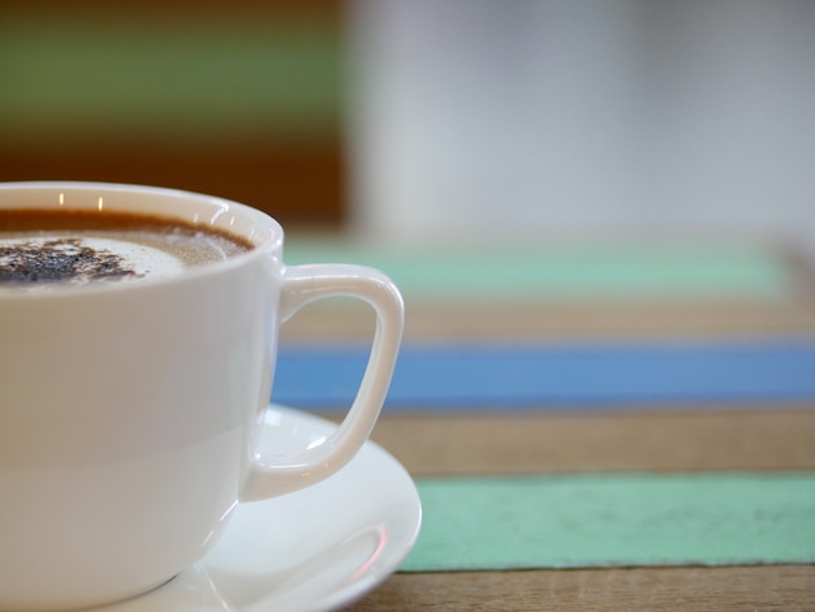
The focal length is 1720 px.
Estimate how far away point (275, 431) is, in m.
0.387
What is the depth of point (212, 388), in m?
0.327
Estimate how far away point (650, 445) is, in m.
0.405
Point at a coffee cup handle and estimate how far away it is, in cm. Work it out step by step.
Location: (369, 386)
Opposite edges: (303, 487), (366, 268)
Span in pixels = √((366 - 303)² + (487 - 268)²) = 228 px
True span ≈ 4.6 cm
Depth = focal length × true span / span in pixels = 1720 × 4.6 / 228 = 34.7 cm
